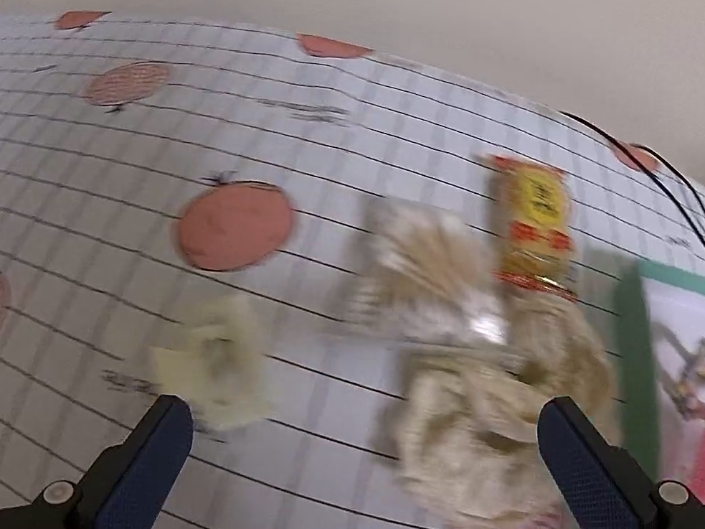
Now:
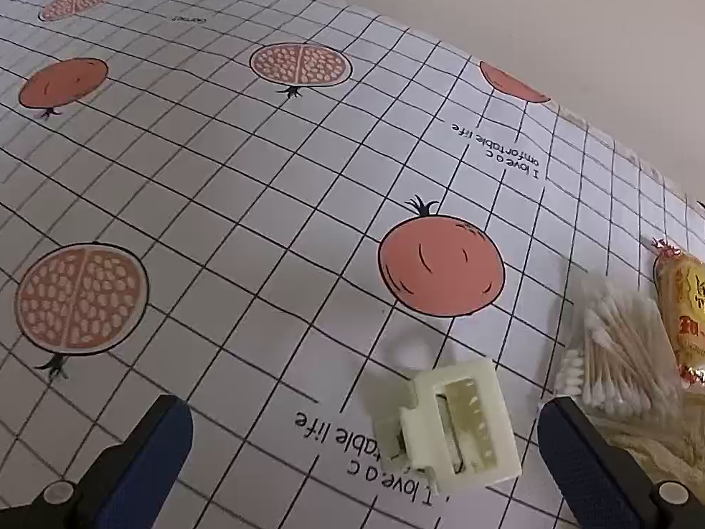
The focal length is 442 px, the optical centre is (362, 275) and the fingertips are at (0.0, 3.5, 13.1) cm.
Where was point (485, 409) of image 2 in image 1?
[240, 344]
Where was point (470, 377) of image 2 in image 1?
[219, 314]
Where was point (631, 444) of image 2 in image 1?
[445, 367]
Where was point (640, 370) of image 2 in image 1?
[442, 285]
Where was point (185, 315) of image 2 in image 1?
[32, 310]
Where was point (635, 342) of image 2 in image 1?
[434, 257]
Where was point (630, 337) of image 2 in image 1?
[428, 254]
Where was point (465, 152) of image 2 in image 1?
[268, 121]
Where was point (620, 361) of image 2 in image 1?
[416, 279]
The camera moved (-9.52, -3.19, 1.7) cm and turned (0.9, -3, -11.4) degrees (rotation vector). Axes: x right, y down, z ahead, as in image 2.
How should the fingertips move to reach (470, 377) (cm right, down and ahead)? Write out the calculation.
In image 1: (219, 314)
Lens distortion: small
With the camera's turn undone = (219, 314) rotated by (-0.9, 3, 11.4) degrees = (238, 294)
Parallax in x = 238 − 470 = -232 px
Pixels from centre = 238 − 362 = -124 px
Depth = (focal length × move right − pixels from centre × move ahead) ÷ parallax = (442 × (-9.52) − (-124) × 1.7) ÷ (-232) = (-4207.84 − (-210.8)) ÷ (-232) = -3997.04 ÷ (-232) = 17.2 cm
Right of the camera ≈ 4.4 cm
Down from the camera ≈ 4.1 cm
From the fingertips = (right, down, depth) − fingertips = (4.4, 4.1, 17.2) − (0.0, 3.5, 13.1) = (4.4, 0.6, 4.1) cm
Between the fingers? no
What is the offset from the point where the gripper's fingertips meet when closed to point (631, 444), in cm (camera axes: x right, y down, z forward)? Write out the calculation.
In image 1: (445, 367)
Lens distortion: too large to triangulate
Estimated depth ≈ 17.5 cm
Right of the camera ≈ 13.1 cm
Down from the camera ≈ 8.2 cm
From the fingertips = (right, down, depth) − fingertips = (13.1, 8.2, 17.5) − (0.0, 3.5, 13.1) = (13.1, 4.7, 4.4) cm
Between the fingers? no
